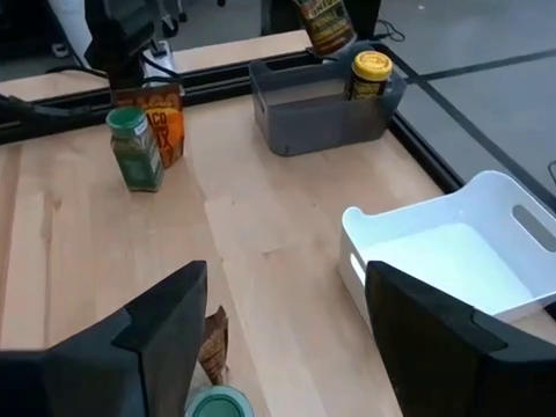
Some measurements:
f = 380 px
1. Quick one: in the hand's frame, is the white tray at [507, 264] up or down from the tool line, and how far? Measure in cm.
14.3 down
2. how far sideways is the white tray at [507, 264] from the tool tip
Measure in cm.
26.8 to the right
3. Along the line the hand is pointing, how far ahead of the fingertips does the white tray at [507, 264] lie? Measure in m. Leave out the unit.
0.263
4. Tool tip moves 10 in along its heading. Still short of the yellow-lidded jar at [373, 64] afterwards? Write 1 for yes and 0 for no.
1
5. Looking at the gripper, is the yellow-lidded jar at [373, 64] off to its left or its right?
right
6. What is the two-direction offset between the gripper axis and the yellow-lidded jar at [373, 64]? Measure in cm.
14.5 to the right, then 6.2 up
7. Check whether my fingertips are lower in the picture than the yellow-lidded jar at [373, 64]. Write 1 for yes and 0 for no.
1
